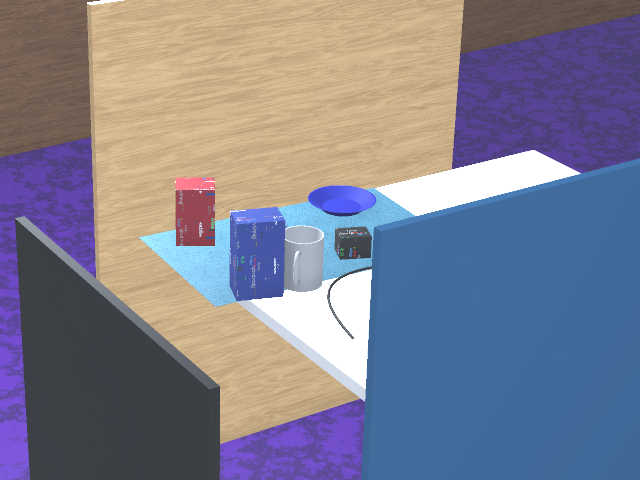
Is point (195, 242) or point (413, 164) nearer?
point (195, 242)

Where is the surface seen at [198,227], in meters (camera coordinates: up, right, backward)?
(0.026, -0.253, -3.265)

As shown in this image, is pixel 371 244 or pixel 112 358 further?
pixel 371 244

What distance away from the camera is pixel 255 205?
382.8 centimetres

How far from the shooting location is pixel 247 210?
3053 mm

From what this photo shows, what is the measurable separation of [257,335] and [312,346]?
1089mm

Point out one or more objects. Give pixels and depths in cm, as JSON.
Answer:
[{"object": "plate", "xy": [342, 200], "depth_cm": 351.1}]

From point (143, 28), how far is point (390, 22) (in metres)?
0.686

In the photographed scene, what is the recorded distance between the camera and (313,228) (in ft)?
10.280

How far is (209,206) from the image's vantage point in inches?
127.82

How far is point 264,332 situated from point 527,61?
10.755 ft

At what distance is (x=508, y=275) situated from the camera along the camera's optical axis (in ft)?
9.278

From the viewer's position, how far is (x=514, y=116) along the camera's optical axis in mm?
6300

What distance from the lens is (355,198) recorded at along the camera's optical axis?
138.37 inches

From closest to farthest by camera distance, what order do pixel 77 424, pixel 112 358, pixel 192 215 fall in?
pixel 112 358 < pixel 77 424 < pixel 192 215

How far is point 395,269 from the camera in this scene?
8.738 feet

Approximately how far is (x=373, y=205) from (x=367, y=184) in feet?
1.852

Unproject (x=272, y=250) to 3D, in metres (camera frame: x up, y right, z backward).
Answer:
(-0.020, -0.092, -3.037)
